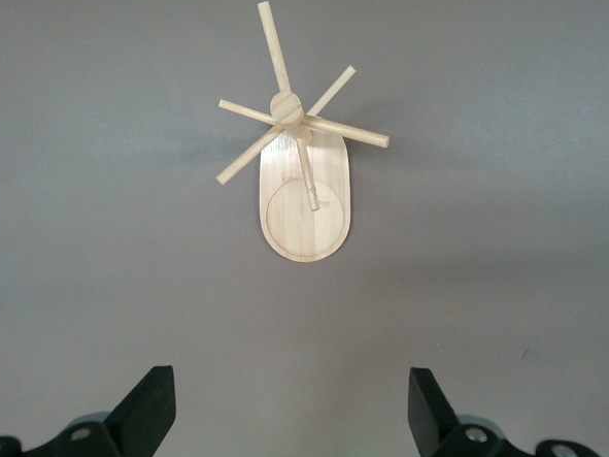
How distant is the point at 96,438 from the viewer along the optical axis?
10.3 centimetres

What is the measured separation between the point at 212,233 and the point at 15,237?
0.318 m

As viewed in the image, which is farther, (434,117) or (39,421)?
(39,421)

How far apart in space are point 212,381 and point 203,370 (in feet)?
0.078

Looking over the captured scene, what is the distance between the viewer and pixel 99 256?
646 millimetres

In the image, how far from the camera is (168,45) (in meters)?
0.595

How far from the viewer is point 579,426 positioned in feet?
2.137

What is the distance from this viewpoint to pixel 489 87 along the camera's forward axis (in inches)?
22.95

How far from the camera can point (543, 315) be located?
627mm

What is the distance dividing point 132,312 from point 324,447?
15.72 inches

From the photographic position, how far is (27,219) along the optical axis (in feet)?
2.105

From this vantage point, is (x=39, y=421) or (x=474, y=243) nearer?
(x=474, y=243)

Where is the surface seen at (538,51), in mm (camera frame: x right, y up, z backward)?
(339, 257, -572)

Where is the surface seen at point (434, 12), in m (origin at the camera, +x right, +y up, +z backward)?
(0.186, 0.308, -0.572)

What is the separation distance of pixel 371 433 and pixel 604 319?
428 mm

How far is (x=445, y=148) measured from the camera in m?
0.598

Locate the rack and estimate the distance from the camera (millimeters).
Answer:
(305, 226), 613 millimeters

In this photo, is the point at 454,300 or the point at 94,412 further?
the point at 94,412
